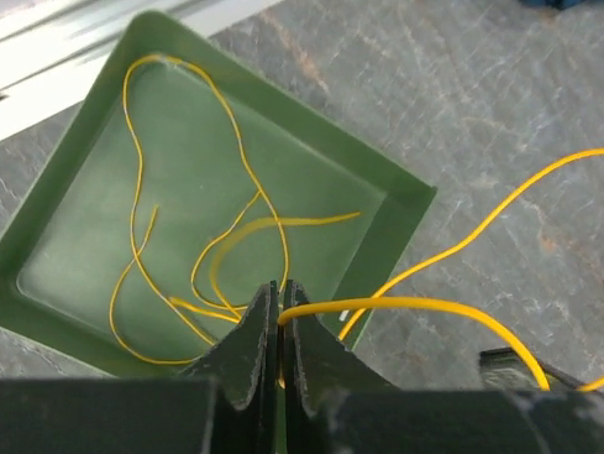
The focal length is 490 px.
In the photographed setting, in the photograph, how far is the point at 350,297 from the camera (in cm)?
32.2

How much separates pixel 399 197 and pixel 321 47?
0.388 feet

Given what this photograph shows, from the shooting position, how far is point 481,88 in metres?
0.38

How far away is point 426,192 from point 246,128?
0.12 meters

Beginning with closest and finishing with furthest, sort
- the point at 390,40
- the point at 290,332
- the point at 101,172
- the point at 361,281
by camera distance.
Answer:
1. the point at 290,332
2. the point at 101,172
3. the point at 361,281
4. the point at 390,40

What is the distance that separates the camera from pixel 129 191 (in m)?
0.30

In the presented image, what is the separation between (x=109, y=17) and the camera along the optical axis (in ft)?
1.07

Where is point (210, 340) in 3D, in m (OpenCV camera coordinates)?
(-0.061, 0.075, 0.318)

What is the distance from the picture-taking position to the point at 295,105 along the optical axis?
28.3 cm

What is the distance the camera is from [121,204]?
30.1cm

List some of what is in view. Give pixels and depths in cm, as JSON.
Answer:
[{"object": "green tray", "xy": [59, 257], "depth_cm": 29.1}]

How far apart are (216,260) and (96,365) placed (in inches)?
3.91

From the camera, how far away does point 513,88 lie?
38.8 centimetres

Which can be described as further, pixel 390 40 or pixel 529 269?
pixel 529 269

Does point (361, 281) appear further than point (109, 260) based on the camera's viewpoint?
Yes

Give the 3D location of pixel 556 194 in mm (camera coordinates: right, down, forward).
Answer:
(209, -26, 402)

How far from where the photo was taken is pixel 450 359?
374 millimetres

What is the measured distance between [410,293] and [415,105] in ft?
0.46
